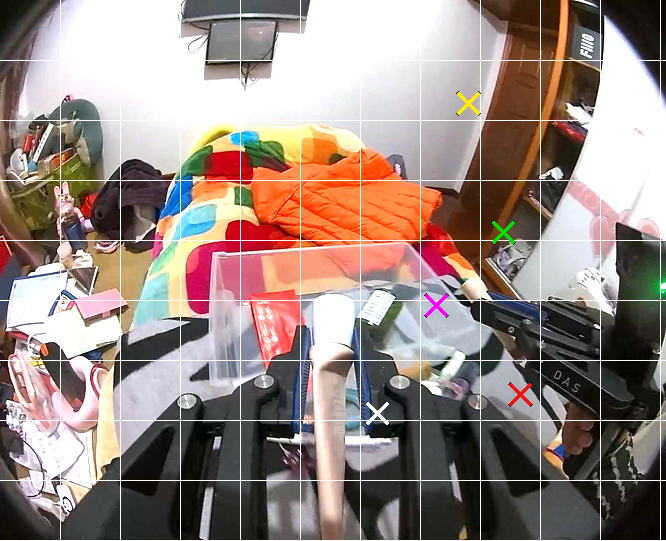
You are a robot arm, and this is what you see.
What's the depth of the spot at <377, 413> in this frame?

In this image, the depth of the spot at <377, 413> is roughly 6.7cm.

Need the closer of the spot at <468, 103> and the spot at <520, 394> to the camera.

Weighing the spot at <468, 103> against the spot at <520, 394> for camera distance, the nearer is the spot at <520, 394>.

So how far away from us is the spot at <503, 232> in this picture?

The spot at <503, 232> sits 133.6cm from the camera.

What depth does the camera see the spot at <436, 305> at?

The distance from the camera to the spot at <436, 305> is 29.8cm.

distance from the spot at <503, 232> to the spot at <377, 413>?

The real-world distance between the spot at <503, 232> and the spot at <377, 413> is approximately 166.9cm.

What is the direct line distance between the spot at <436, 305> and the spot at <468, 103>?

The direct distance between the spot at <436, 305> and the spot at <468, 103> works out to 234.0cm.

